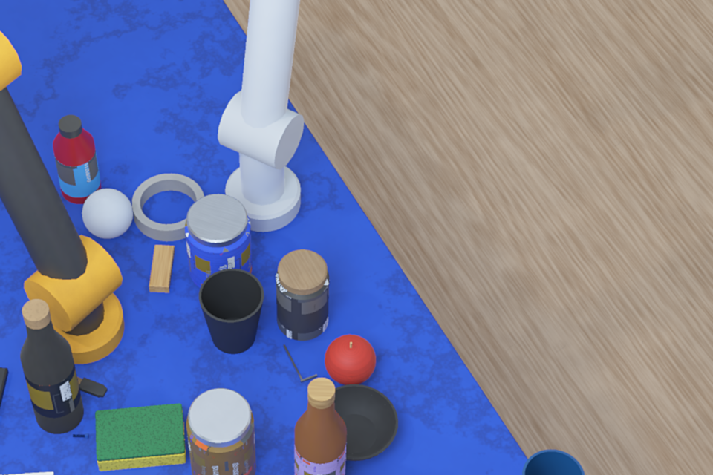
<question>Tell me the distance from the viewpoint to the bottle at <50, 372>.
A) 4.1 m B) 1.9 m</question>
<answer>B)</answer>
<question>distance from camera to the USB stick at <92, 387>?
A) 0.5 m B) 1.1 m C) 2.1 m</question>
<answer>C)</answer>
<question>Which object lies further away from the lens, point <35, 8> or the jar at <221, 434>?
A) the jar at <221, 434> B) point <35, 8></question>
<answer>B)</answer>
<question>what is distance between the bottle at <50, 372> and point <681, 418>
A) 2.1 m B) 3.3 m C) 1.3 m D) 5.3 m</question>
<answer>C)</answer>
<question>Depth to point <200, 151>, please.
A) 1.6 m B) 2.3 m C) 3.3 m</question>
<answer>B)</answer>
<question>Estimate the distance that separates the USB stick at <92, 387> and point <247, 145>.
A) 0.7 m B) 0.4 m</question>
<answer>B)</answer>
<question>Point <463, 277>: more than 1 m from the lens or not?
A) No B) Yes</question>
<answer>B)</answer>
